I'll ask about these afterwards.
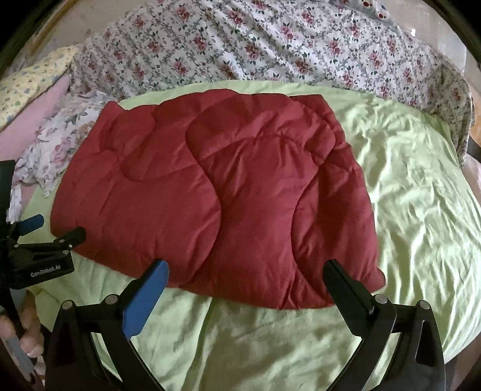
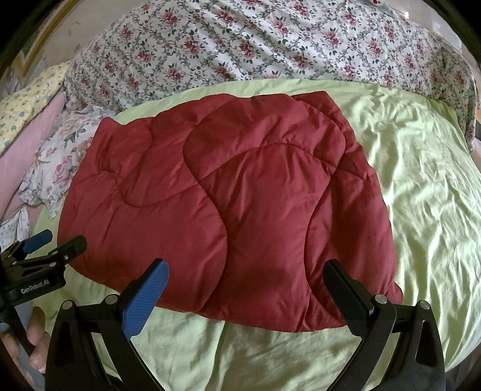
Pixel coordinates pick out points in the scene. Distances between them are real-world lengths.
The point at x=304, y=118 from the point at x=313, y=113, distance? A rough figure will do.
2 centimeters
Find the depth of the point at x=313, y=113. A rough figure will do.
21 centimeters
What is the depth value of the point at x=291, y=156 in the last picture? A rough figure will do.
17 centimeters
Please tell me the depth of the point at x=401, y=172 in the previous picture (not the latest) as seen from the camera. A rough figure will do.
25 centimeters
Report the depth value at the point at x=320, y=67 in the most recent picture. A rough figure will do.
36 centimeters
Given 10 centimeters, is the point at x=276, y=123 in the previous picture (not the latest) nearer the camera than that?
no
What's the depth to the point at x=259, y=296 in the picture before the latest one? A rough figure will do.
14 centimeters
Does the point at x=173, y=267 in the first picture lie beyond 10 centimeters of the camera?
yes
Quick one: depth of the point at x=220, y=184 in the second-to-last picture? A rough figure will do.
17 centimeters
